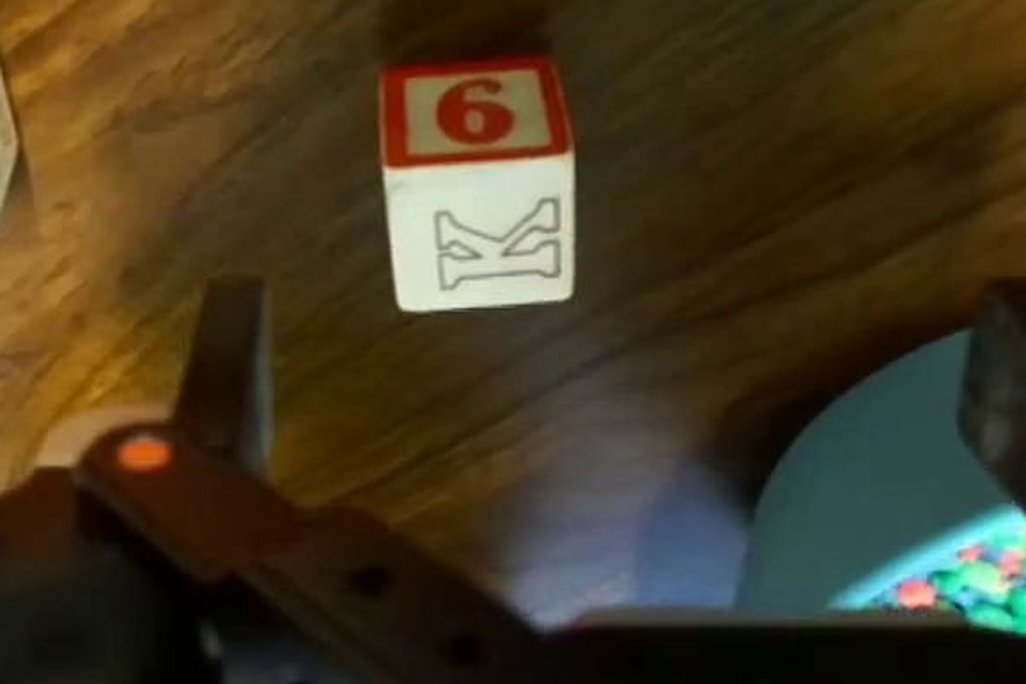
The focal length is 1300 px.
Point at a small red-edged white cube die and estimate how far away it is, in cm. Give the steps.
Position in the image: (474, 117)
Edge pixels: (469, 64), (490, 306)
Size in pixels = sqrt((490 - 469)**2 + (306 - 64)**2) = 243 px
Real size ~ 4.0 cm
Distance from the camera = focal length * real size / size in pixels = 1300 * 4.0 / 243 = 21.4 cm
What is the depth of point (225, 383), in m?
0.130
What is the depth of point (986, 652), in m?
0.093
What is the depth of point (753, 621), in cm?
9.6
